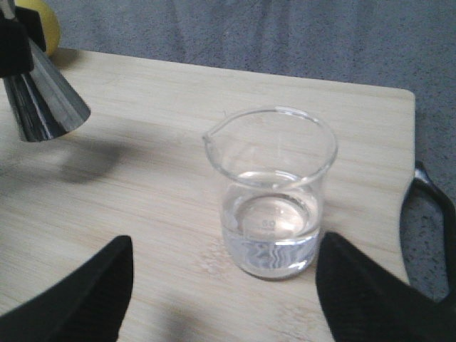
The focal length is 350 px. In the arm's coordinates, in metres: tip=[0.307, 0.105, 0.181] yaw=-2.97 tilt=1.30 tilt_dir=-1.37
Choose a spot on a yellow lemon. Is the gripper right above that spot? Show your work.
Yellow lemon: at (51, 28)
Spot straight below the gripper: (243, 320)
Error right in the image ≈ -0.159 m
Error up in the image ≈ 0.262 m
Image right, in the arm's axes = (cos(yaw), sin(yaw)) = (cos(-2.97), sin(-2.97)) = (-0.985, -0.171)
Image up, in the arm's axes = (-sin(yaw), cos(yaw)) = (0.171, -0.985)
Move = error right × image right + error up × image up = -0.159 × (-0.985, -0.171) + 0.262 × (0.171, -0.985) = (0.201, -0.231) m
Target = tip + move = (0.307, 0.105) + (0.201, -0.231) = (0.508, -0.126) m
Distance to move = √(0.201² + (-0.231)²) = 0.306 m
Lined up (within 0.02 m)? 0.306 ≥ 0.02, so no
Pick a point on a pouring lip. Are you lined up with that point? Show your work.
Pouring lip: at (304, 182)
Spot straight below the gripper: (243, 320)
Error right in the image ≈ 0.028 m
Error up in the image ≈ 0.020 m
Image right, in the arm's axes = (cos(yaw), sin(yaw)) = (cos(-2.97), sin(-2.97)) = (-0.985, -0.171)
Image up, in the arm's axes = (-sin(yaw), cos(yaw)) = (0.171, -0.985)
Move = error right × image right + error up × image up = 0.028 × (-0.985, -0.171) + 0.020 × (0.171, -0.985) = (-0.024, -0.024) m
Target = tip + move = (0.307, 0.105) + (-0.024, -0.024) = (0.283, 0.081) m
Distance to move = √((-0.024)² + (-0.024)²) = 0.034 m
Lined up (within 0.02 m)? 0.034 ≥ 0.02, so no
